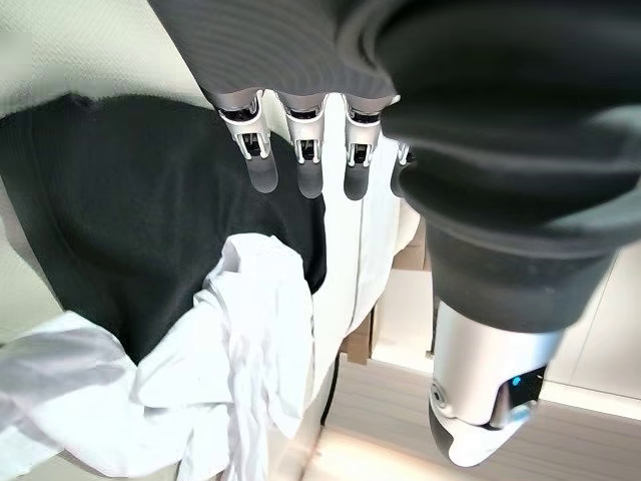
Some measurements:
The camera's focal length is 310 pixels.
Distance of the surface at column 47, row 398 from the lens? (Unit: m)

The depth is 0.211 meters.

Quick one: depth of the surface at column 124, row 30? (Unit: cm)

The camera is 22.2 centimeters from the surface at column 124, row 30.

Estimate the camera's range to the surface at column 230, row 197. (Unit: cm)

It's roughly 31.9 centimeters from the lens.

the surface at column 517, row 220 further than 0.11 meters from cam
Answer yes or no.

no

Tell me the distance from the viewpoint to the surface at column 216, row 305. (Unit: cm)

Roughly 30.3 centimeters.

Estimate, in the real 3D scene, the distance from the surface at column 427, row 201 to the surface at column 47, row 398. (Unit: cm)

That's roughly 28.0 centimeters.

